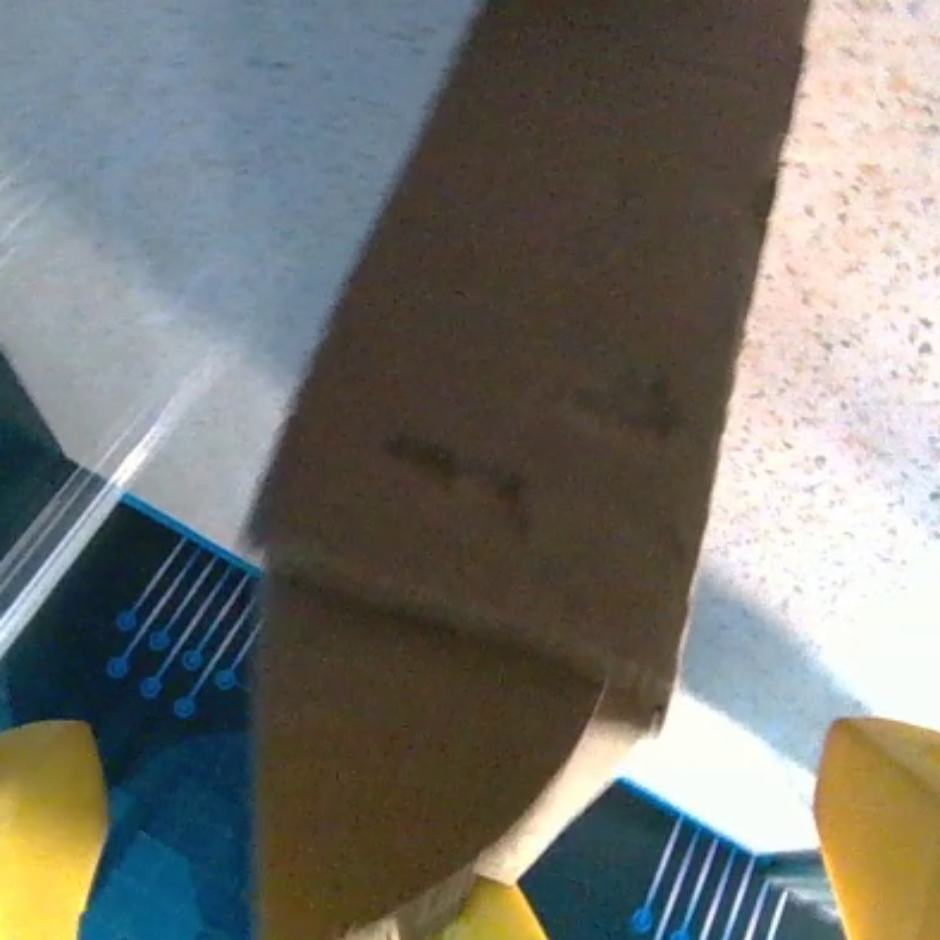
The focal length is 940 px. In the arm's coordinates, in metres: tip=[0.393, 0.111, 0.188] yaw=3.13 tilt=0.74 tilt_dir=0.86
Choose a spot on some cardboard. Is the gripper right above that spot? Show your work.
Cardboard: pixel (480, 516)
Going straight down, the gripper lands at: (621, 478)
Offset right in the picture ≈ -0.013 m
Offset up in the picture ≈ -0.002 m
Picture right, in the arm's axes = (cos(yaw), sin(yaw)) = (cos(3.13), sin(3.13)) = (-1.000, 0.012)
Picture up, in the arm's axes = (-sin(yaw), cos(yaw)) = (-0.012, -1.000)
Move = offset right × picture right + offset up × picture up = -0.013 × (-1.000, 0.012) + (-0.002) × (-0.012, -1.000) = (0.013, 0.002) m
Goal = tip + move = (0.393, 0.111) + (0.013, 0.002) = (0.406, 0.113) m
Length of the move = √(0.013² + 0.002²) = 0.013 m
Lined up (within 0.02 m)? 0.013 < 0.02, so yes
